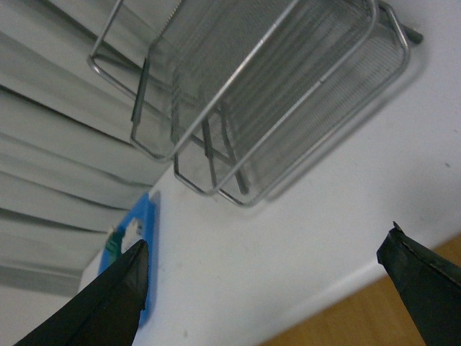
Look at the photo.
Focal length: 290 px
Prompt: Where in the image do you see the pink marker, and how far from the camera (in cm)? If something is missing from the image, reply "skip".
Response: skip

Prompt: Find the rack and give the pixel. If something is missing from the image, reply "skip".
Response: (258, 94)

